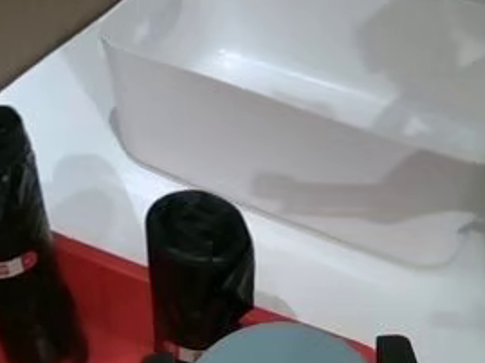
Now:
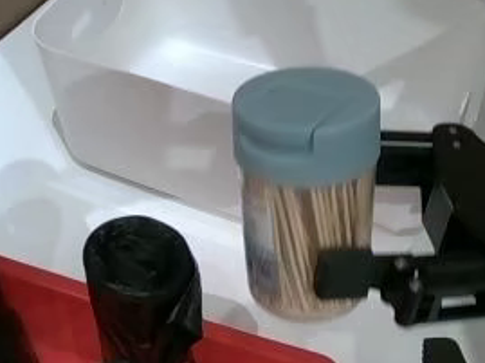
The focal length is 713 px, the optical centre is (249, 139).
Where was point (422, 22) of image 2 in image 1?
[472, 41]
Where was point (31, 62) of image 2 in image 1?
[95, 61]
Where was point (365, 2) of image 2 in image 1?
[416, 20]
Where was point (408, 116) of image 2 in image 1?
[454, 133]
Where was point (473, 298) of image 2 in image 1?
moved
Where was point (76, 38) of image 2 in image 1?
[138, 40]
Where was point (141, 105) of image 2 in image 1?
[198, 103]
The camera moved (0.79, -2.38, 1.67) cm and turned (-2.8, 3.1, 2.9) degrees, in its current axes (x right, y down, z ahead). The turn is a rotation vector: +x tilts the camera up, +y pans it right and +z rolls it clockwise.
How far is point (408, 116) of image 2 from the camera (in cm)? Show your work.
Same point in image 1: (454, 133)
Lens distortion: small
Corrected for the turn = (454, 133) rotated by (2.8, -3.1, -2.9) degrees = (412, 89)
Parallax in y = 89 - 116 = -27 px
Pixels from centre = 89 - 139 = -50 px
Depth = (focal length * move down - pixels from centre * move ahead) / parallax = (713 * (-2.38) - (-50) * 1.67) / (-27) = (-1696.94 - (-83.5)) / (-27) = -1613.44 / (-27) = 59.8 cm
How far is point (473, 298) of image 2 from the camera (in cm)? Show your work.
Same point in image 1: it moved, so can't triangulate
Depth by eye ≈ 24.6 cm
